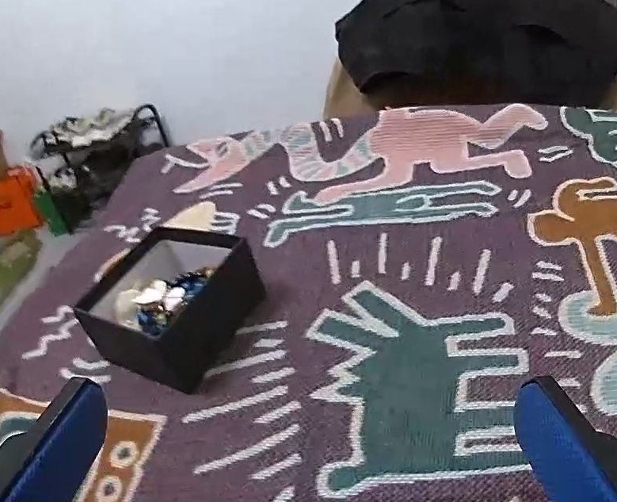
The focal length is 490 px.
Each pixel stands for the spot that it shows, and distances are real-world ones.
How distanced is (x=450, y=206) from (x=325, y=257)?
13.0cm

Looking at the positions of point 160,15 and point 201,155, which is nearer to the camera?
point 201,155

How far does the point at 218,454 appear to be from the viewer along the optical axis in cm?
28.8

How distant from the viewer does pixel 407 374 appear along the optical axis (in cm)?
30.9

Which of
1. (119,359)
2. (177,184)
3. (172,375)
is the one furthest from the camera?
(177,184)

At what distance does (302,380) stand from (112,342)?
145 mm

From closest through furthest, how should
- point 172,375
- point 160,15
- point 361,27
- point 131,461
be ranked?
point 131,461
point 172,375
point 361,27
point 160,15

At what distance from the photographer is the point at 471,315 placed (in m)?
0.337

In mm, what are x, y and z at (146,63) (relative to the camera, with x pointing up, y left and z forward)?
(774, 673, 1838)

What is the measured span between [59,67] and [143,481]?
214.8 centimetres

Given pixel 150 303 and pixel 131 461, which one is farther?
pixel 150 303

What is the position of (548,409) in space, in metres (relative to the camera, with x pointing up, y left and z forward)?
(-0.034, -0.050, 0.090)

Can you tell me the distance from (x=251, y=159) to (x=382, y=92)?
25.7cm

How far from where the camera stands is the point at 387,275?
0.391 metres

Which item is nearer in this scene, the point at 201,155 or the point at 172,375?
the point at 172,375

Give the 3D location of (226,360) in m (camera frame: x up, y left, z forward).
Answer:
(-0.082, 0.061, 0.355)

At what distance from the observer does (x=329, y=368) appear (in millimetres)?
329

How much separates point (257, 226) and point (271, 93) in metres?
1.495

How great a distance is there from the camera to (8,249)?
89.79 inches

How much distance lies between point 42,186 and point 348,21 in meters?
1.988

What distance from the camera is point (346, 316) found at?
367mm

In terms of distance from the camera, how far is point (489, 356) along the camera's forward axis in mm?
304

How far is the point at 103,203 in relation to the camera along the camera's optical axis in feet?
6.781
